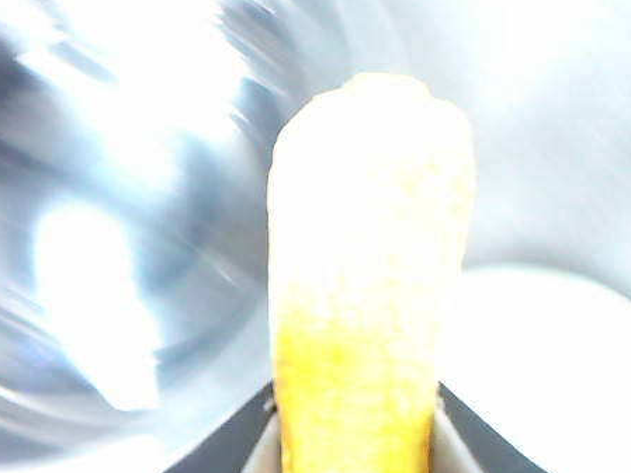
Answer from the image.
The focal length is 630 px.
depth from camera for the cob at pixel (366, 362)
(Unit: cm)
Looks like 10.5 centimetres.
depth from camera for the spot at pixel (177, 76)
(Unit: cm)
Looks like 31.0 centimetres.
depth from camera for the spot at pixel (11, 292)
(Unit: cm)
Looks like 30.6 centimetres.
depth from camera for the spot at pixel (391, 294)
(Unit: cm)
Looks like 10.6 centimetres.
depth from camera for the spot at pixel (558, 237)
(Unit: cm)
Looks like 33.0 centimetres.
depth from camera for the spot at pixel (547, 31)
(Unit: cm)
Looks like 34.0 centimetres.
